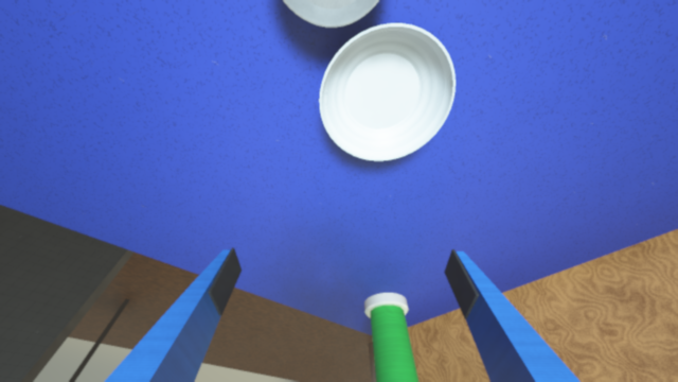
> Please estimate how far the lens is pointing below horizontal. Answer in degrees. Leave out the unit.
50
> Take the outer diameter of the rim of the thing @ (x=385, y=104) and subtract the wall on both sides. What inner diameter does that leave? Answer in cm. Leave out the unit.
11
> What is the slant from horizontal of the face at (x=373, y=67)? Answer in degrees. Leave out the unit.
0
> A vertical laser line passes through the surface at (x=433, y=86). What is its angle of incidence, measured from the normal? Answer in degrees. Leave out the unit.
40
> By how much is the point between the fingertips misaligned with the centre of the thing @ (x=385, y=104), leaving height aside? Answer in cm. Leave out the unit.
4
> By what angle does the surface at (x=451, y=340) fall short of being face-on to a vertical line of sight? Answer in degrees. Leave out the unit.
90
